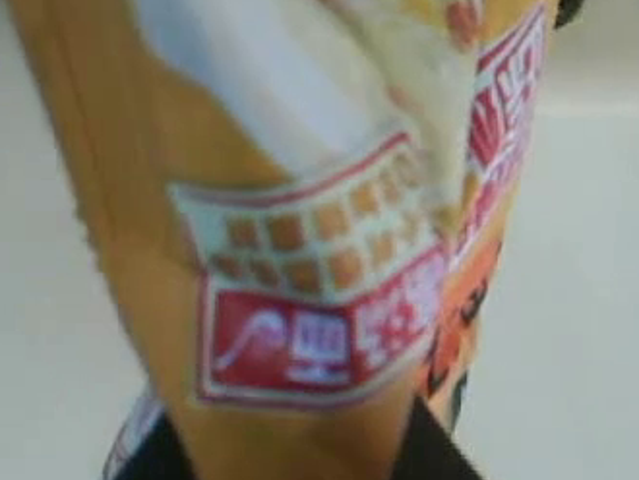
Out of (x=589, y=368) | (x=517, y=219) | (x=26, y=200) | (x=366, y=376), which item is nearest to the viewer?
(x=366, y=376)

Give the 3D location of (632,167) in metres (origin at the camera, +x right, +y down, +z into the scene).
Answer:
(0.121, -0.028, 0.373)

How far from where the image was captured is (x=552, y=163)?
1.138ft

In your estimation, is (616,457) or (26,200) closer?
(26,200)

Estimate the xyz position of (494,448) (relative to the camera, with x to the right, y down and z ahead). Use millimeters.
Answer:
(59, 70, 333)

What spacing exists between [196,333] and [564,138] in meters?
0.297

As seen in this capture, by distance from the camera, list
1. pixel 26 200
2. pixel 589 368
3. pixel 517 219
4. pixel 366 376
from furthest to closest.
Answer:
pixel 589 368 > pixel 517 219 > pixel 26 200 > pixel 366 376

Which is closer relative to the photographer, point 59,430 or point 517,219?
point 59,430

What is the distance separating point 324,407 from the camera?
0.254ft

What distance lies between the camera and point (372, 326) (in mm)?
76

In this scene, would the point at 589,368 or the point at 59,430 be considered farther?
the point at 589,368

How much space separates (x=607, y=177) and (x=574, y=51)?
11.4 centimetres

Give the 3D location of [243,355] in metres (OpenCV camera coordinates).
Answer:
(-0.006, 0.009, 0.075)

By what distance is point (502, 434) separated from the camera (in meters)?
0.335

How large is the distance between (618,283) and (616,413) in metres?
0.049

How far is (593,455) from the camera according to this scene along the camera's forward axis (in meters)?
0.363

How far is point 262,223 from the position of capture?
70 millimetres

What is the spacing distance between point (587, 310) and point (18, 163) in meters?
0.219

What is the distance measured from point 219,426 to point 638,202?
0.328 m

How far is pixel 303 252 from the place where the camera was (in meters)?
0.072

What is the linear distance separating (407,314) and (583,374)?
0.297 meters

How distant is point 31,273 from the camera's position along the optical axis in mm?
236

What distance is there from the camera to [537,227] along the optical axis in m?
0.343
